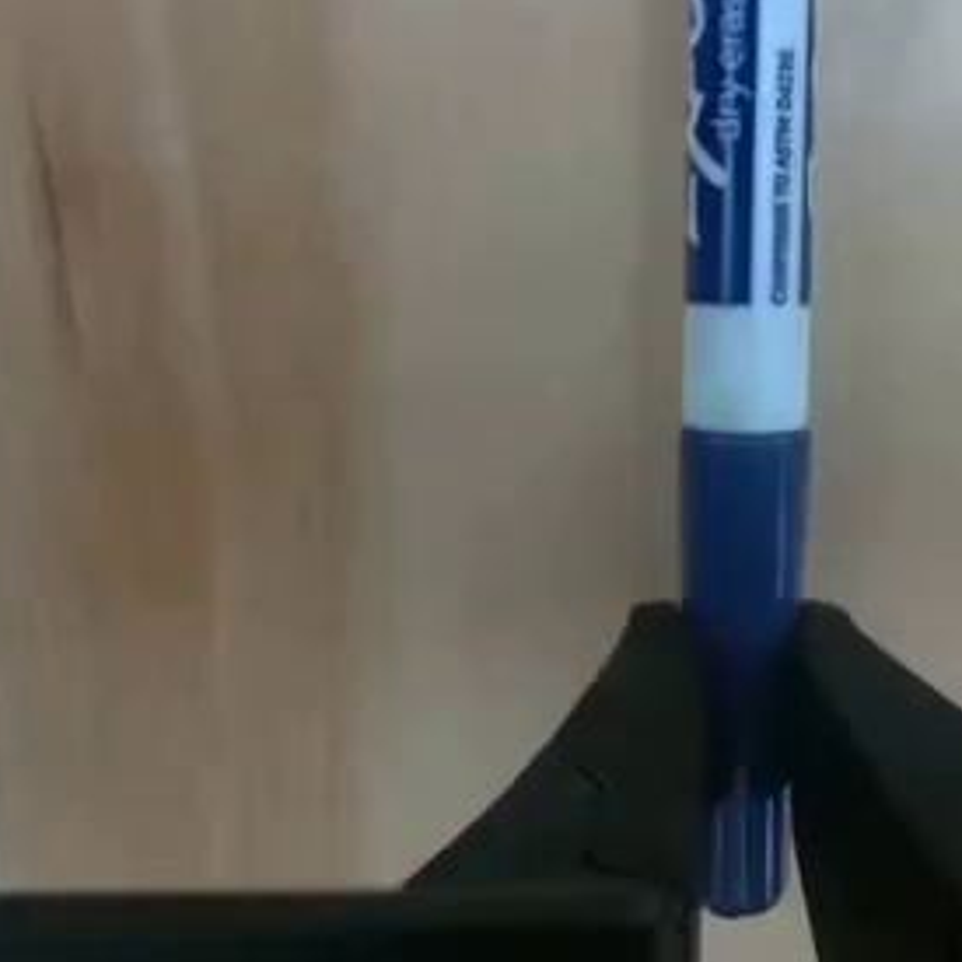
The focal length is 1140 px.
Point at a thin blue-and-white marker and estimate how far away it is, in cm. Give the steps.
Position in the image: (750, 201)
Edge pixels: (682, 364), (808, 366)
Size in the image = sqrt((808 - 682)^2 + (366 - 364)^2) = 126 px
True size: about 1.1 cm
Depth = focal length * true size / size in the image = 1140 * 1.1 / 126 = 10.0 cm
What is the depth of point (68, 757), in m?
0.116
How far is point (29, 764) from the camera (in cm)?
11.5
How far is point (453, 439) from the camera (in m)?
0.111
